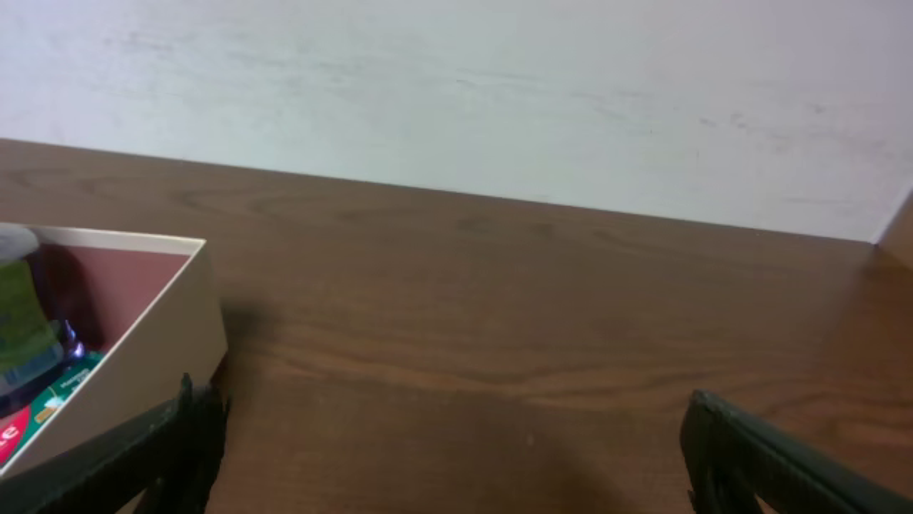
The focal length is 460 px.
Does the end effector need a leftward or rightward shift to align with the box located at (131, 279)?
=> left
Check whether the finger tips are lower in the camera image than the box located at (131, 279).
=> yes
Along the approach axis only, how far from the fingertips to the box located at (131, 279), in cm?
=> 19.3 cm
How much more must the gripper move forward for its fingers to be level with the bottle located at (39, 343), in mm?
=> 152 mm
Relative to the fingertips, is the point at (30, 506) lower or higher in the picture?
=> lower
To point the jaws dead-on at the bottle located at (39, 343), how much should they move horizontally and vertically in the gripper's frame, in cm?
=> 24.6 cm left, 8.9 cm down
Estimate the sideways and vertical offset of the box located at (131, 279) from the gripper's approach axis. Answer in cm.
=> 21.1 cm left, 6.8 cm down
